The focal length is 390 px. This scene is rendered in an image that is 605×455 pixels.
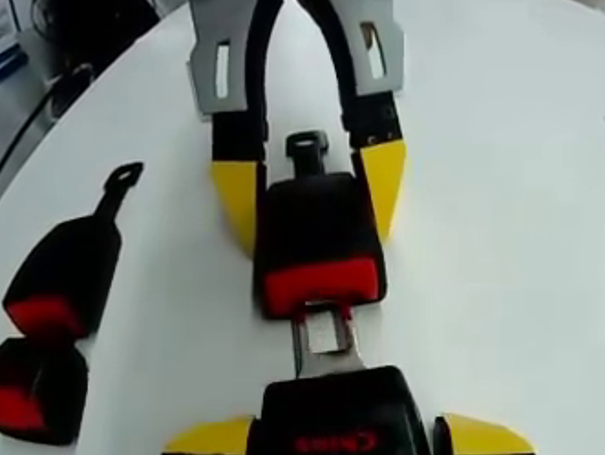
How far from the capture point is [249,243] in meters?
0.185

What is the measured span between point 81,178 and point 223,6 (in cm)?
21.1

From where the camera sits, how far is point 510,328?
0.141 meters

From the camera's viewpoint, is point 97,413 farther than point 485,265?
No

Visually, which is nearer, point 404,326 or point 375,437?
point 375,437

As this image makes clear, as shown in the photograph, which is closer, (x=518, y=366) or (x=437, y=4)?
(x=518, y=366)

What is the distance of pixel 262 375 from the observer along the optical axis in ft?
0.472

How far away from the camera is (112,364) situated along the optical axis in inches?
6.08

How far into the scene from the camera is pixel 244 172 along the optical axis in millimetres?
171

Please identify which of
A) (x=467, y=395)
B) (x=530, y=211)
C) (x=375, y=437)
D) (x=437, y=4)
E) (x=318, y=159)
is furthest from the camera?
(x=437, y=4)

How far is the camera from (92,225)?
0.195 meters

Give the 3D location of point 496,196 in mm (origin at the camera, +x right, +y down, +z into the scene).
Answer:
(111, -19, 202)

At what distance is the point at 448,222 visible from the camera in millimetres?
192

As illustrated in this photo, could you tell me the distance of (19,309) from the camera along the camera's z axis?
0.150 meters

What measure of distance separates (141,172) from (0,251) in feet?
0.446

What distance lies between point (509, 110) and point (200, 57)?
0.247m

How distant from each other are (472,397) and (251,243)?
0.120 m

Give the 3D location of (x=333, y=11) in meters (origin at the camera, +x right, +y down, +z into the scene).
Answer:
(0.012, -0.098, 0.155)

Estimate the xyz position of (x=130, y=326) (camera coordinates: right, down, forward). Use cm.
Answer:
(-8.4, 4.6, 17.0)

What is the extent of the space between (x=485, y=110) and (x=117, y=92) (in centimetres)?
43.5

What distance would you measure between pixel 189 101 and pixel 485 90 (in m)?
0.284

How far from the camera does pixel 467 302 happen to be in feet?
0.507

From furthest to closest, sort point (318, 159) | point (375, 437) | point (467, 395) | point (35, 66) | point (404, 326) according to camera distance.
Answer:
point (35, 66)
point (318, 159)
point (404, 326)
point (467, 395)
point (375, 437)
